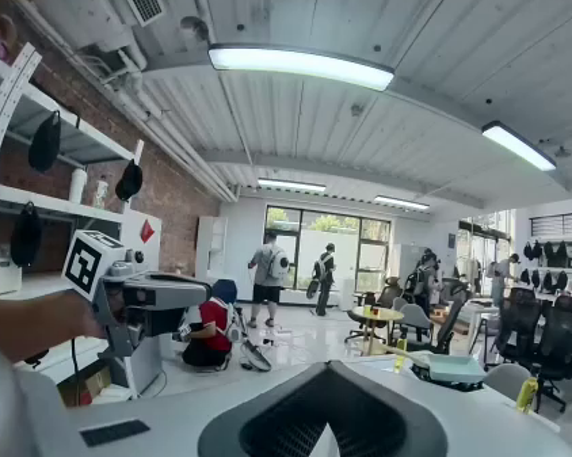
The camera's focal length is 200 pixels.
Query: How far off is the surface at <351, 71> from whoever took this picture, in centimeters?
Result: ~120.1 cm
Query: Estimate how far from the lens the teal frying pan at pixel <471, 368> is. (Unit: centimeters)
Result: ~45.3 cm
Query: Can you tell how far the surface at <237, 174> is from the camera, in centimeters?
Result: ~443.3 cm
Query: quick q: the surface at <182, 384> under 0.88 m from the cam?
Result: Nope
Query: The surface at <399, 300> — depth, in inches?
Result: ~96.8 in
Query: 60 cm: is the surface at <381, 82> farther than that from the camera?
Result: Yep
